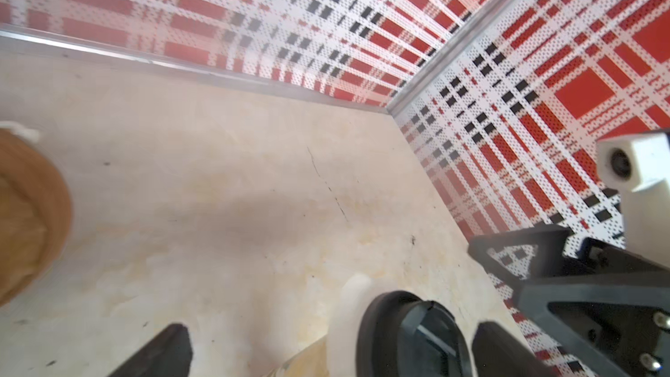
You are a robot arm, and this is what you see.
Q: Could you work out how far sideways the hand needs to shift to line up with the black round lid near (414, 369)?
A: Right: 4.4 cm
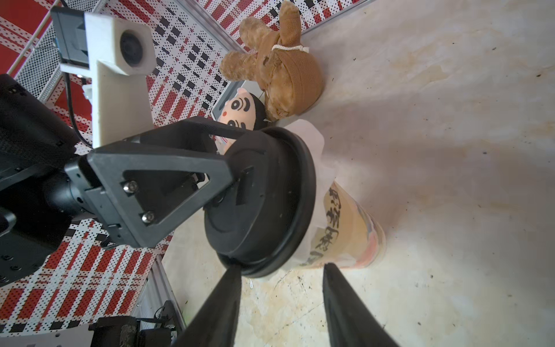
Q: Could you work out how far sideways the hand needs to shift to line up with the black round lid near (257, 217)?
A: Left: 1.2 cm
